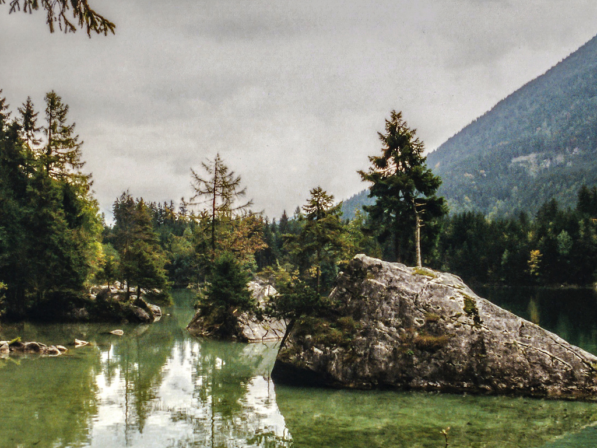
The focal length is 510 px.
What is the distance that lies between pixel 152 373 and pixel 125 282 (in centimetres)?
2856

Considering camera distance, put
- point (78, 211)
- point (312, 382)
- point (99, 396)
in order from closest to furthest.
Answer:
1. point (99, 396)
2. point (312, 382)
3. point (78, 211)

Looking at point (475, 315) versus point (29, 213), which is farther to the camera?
point (29, 213)

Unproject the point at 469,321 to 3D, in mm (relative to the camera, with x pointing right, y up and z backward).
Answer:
(5300, -3115, -16536)

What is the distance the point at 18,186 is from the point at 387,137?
1019 inches

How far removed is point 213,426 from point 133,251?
86.6 ft

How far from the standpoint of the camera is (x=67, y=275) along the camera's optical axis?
33.7 metres

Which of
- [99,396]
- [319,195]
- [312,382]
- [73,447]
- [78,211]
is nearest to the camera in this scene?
[73,447]

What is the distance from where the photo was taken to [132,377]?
16.7 meters

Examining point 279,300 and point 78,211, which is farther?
point 78,211

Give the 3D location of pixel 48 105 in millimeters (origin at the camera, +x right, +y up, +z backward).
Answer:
(-18744, 8842, -36952)

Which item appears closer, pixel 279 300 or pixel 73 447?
pixel 73 447

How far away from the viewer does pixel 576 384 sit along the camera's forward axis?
15.1 m

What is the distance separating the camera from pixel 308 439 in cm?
1066

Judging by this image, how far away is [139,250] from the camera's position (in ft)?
118

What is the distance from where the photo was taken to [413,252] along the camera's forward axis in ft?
110

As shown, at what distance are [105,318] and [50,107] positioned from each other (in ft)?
53.6

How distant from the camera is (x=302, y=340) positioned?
16.9 m

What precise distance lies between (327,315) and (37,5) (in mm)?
13975

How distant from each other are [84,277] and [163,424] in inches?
1011

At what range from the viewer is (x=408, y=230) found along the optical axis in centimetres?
3145

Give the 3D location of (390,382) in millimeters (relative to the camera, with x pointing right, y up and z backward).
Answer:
(2811, -4923, -15861)

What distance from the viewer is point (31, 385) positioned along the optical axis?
14898 mm
